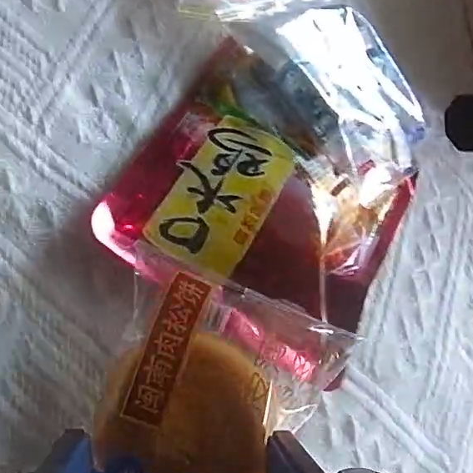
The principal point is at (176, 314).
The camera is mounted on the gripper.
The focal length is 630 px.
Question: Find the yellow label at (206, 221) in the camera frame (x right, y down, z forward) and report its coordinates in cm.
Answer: 1.0, -2.5, 20.1

